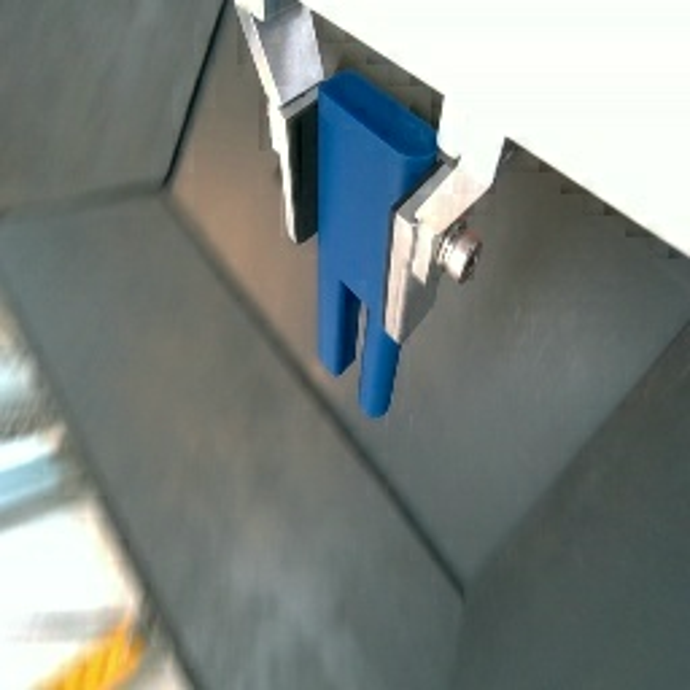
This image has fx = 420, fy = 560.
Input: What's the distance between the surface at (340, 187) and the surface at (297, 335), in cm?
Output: 32.6 centimetres.
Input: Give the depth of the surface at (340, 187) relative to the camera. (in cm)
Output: 13.3 centimetres.
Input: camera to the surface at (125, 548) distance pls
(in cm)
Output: 38.9 centimetres.
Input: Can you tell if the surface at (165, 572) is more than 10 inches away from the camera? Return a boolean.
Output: True
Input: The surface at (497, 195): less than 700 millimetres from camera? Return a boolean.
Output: True
